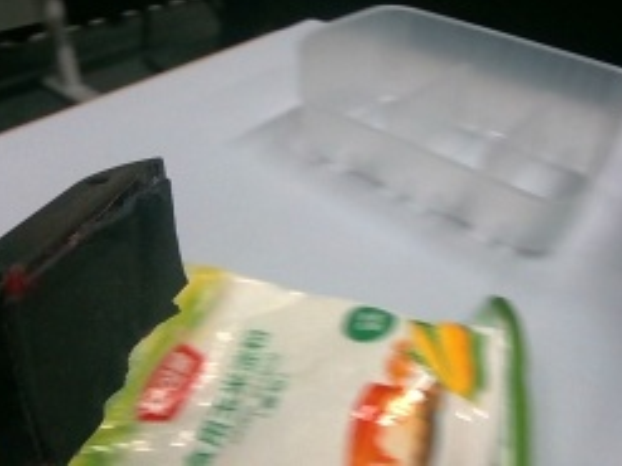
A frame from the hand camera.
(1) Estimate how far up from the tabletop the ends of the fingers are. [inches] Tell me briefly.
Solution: The drop is 6.8 in.
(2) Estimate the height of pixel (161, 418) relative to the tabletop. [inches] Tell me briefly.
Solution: Its height is 0.9 in.
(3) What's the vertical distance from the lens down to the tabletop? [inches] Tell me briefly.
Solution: It's 9.4 in up.
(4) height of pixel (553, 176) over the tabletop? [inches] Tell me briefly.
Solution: It's 0.0 in up.
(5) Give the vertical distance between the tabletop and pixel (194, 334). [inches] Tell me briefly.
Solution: Its height is 1.0 in.
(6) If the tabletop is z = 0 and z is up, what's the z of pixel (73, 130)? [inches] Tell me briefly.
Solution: It's 0.0 in up.
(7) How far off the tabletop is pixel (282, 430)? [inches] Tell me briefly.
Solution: Its height is 1.2 in.
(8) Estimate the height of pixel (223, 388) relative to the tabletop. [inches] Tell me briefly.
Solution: Its height is 0.8 in.
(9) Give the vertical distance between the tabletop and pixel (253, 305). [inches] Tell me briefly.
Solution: It's 0.9 in up.
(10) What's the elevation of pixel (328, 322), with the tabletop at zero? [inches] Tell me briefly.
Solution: It's 1.2 in up.
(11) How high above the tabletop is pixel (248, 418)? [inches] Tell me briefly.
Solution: It's 1.1 in up.
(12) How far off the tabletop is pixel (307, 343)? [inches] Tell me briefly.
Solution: Its height is 1.1 in.
